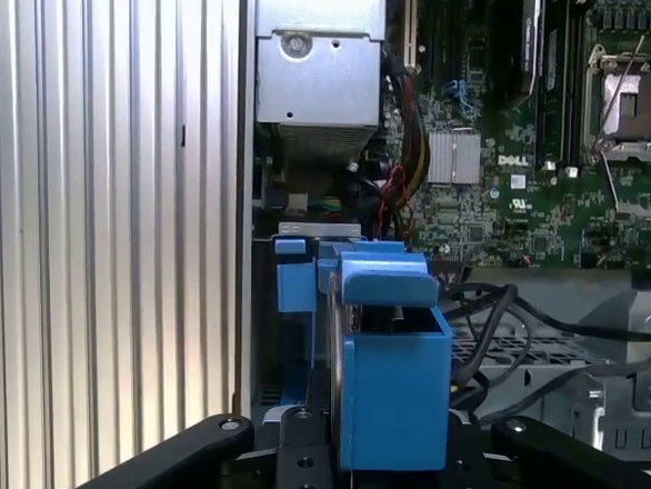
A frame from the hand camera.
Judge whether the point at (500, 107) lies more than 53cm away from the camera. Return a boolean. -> False
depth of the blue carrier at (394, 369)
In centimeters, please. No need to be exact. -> Roughly 9cm
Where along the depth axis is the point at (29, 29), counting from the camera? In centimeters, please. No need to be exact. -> Roughly 37cm
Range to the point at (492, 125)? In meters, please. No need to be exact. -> Roughly 0.38m
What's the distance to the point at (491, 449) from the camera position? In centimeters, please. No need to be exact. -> Roughly 10cm
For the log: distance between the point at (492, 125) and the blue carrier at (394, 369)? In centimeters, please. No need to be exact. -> Roughly 34cm
